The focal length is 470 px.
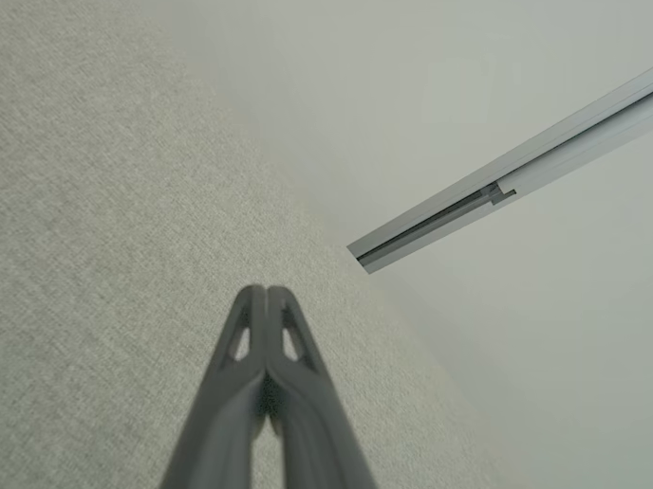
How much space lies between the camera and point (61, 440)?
0.445 ft

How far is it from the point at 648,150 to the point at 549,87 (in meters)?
0.159

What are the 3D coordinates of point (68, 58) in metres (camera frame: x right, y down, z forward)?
(-0.137, -0.100, 0.238)

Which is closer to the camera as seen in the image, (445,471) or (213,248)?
(213,248)

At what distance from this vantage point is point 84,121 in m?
0.221

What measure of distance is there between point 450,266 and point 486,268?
0.178ft

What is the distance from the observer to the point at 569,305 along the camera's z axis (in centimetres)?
77.5

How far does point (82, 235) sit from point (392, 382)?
0.249m

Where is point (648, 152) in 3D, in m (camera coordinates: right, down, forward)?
(0.419, -0.120, 0.650)

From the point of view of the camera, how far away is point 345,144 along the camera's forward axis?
27.18 inches

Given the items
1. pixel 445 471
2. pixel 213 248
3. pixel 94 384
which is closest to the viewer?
pixel 94 384

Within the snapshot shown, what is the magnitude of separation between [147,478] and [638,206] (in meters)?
0.737

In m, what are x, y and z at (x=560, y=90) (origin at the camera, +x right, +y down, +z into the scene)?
(0.293, -0.194, 0.624)

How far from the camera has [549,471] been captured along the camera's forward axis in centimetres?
95.1

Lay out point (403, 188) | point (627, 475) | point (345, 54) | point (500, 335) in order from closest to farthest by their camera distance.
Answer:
point (345, 54), point (403, 188), point (500, 335), point (627, 475)

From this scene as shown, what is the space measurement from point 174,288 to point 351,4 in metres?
0.519

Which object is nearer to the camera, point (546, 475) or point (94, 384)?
point (94, 384)

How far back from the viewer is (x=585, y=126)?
640 mm

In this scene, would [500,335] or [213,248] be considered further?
[500,335]

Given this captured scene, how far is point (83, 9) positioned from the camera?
0.280 m

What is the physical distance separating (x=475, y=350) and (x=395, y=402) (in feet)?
1.814

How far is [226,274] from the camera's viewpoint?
0.249m

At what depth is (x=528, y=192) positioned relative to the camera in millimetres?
699
